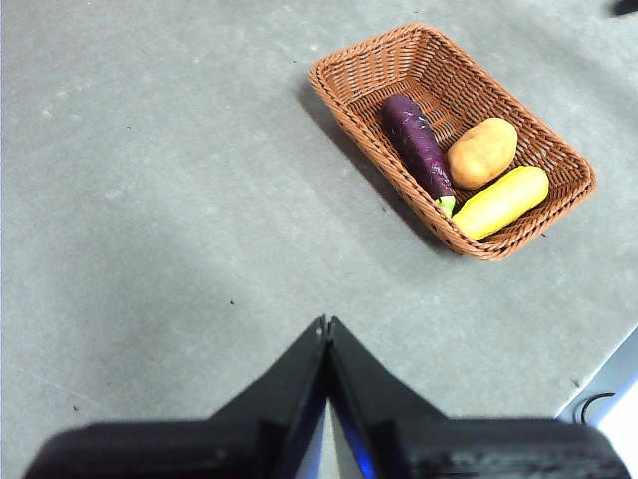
[request] From the camera, how far is the point at column 479, row 201 in m? Digits only.
[reply] 0.450
[request] I need the actual distance from the point at column 273, row 83 to the grey counter @ column 151, row 180, not the on-screen one. Answer in m. Digits only.
[reply] 0.204
[request] Given 1.1 m, is the point at column 316, row 41 nearer the camera than that?
[reply] yep
[request] which one closer to camera, the point at column 20, row 343 or the point at column 278, row 73?
[reply] point at column 20, row 343
[request] Estimate the true distance between the point at column 278, row 73 and the point at column 20, row 343. Answer in m. Digits only.
[reply] 0.412
